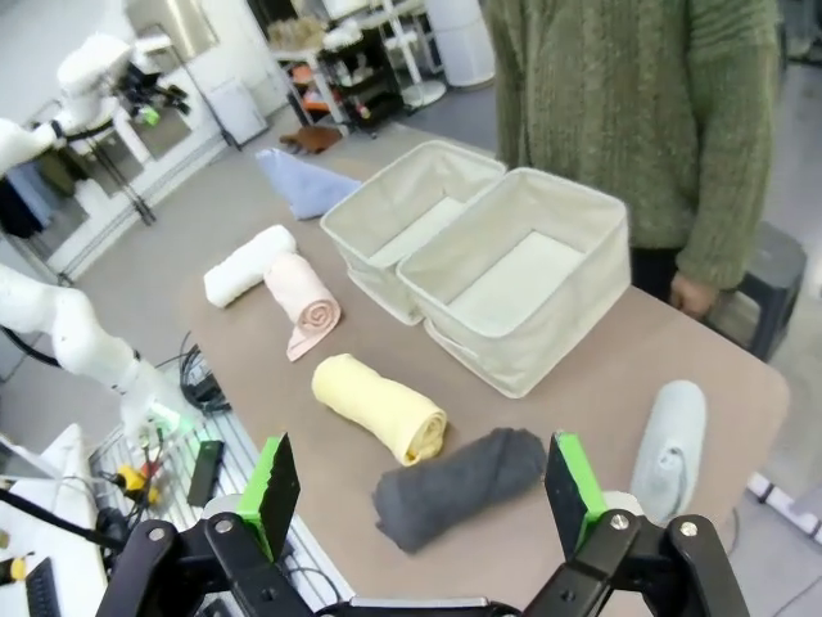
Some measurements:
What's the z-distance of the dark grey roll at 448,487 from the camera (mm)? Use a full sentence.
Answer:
The dark grey roll at 448,487 is at a depth of 510 millimeters.
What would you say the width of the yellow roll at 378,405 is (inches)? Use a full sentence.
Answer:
The width across the yellow roll at 378,405 works out to 3.0 inches.
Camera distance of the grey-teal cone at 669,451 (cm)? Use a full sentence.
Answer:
In camera coordinates, the grey-teal cone at 669,451 has a depth of 33.4 centimeters.
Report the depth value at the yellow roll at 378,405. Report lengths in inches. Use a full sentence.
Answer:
The z-distance from the camera to the yellow roll at 378,405 is 23.7 inches.
